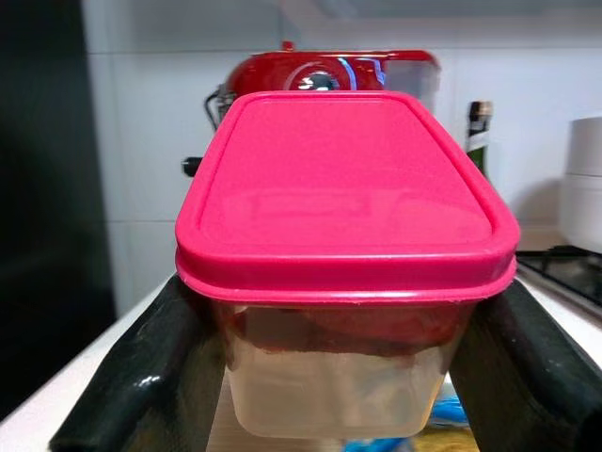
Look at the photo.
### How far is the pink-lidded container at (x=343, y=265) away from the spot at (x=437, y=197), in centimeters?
approx. 2.9 cm

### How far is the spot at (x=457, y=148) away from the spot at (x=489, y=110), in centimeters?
approx. 51.5 cm

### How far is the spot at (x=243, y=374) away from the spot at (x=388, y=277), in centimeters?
approx. 4.4 cm

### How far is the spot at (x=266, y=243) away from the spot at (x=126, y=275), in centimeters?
approx. 70.1 cm

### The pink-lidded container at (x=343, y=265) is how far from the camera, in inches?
approx. 2.4 in

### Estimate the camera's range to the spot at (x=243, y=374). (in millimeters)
approx. 85 mm

